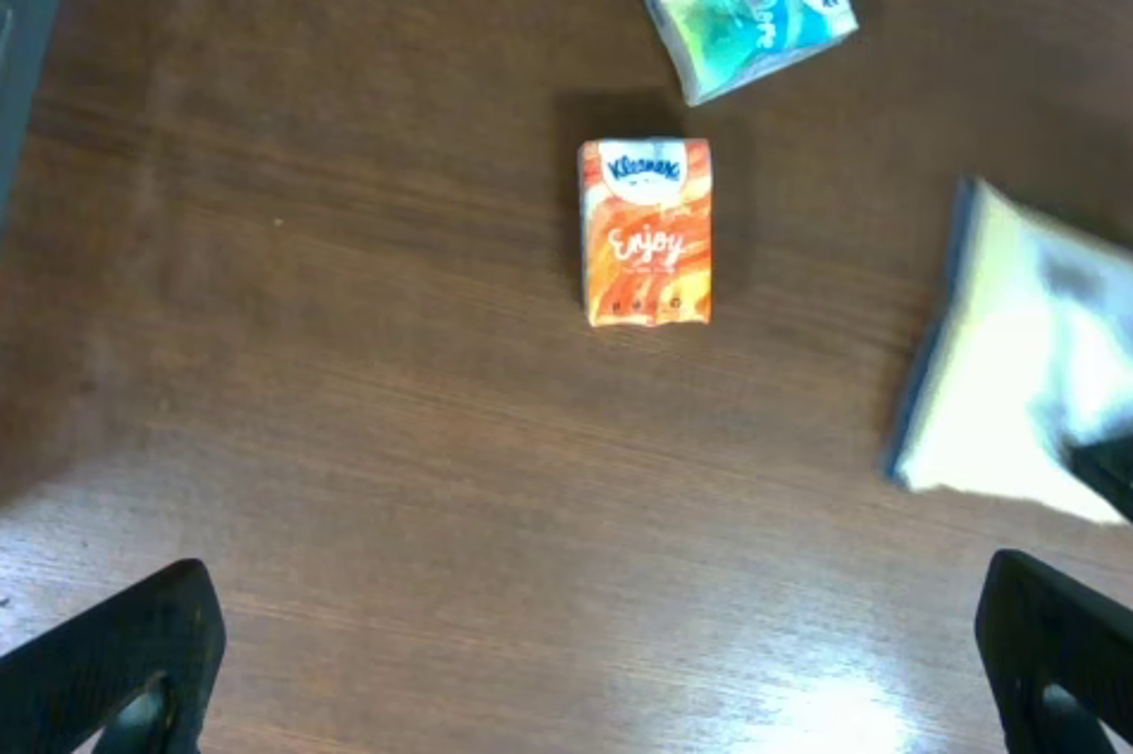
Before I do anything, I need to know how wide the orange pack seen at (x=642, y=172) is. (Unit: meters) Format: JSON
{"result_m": 0.051}
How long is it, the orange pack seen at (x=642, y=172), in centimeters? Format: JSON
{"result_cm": 7.3}
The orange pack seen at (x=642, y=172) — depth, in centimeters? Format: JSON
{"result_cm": 30.8}
